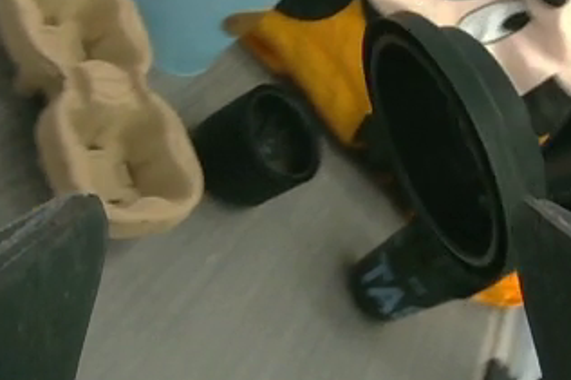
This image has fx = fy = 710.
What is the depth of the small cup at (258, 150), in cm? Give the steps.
True size ≈ 8.4 cm
Endpoints: (233, 100), (279, 193)
Apparent size = sqrt((279 - 233)^2 + (193 - 100)^2) = 104 px
Depth = focal length * true size / apparent size = 710 * 8.4 / 104 = 57.3 cm
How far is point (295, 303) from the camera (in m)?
0.607
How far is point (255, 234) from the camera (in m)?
0.618
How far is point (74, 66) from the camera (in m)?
0.492
